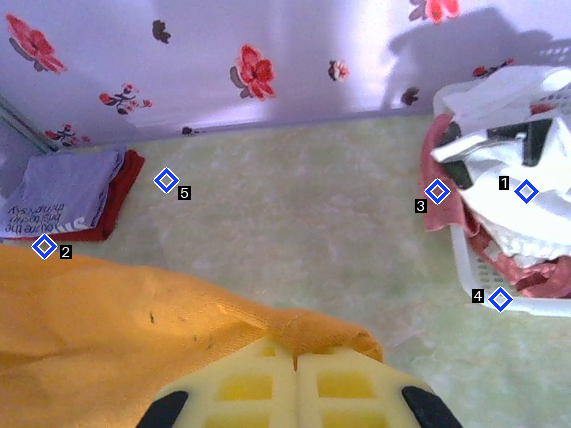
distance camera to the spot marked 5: 71.7 centimetres.
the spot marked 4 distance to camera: 35.9 centimetres.
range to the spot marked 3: 44.8 centimetres.
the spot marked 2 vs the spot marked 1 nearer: The spot marked 1.
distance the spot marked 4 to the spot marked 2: 79.2 centimetres.
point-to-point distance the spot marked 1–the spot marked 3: 9.7 centimetres.
